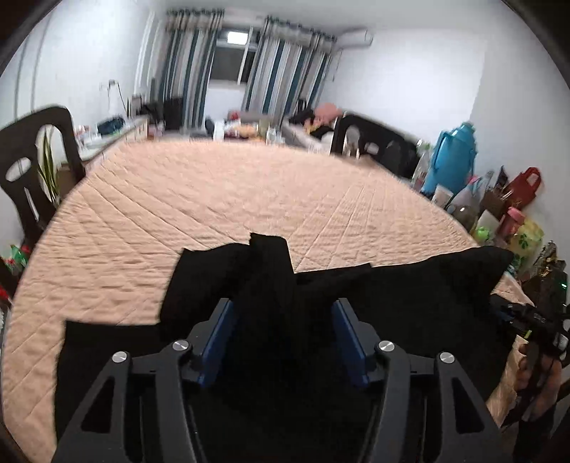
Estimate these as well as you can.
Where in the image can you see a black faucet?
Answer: I can't tell, because I don't see any black faucet.
Can the camera see the white walls right now?
Answer: Yes
